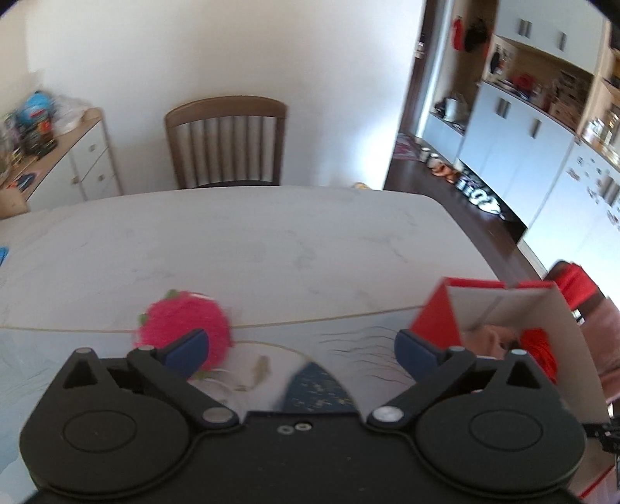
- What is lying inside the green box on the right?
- The box is red, holding pink and red cloth-like items.
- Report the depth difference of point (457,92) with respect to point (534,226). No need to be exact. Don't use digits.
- sixty-nine centimetres
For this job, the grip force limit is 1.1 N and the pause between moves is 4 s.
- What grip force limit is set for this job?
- The grip force limit is 1.1 N.
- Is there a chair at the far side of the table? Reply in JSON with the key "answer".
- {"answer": "yes"}
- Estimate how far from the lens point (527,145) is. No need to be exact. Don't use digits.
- one hundred forty-four centimetres
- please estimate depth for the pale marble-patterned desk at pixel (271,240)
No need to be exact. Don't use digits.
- forty-three centimetres
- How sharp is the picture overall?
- The picture is somewhat soft and grainy, with little fine detail.
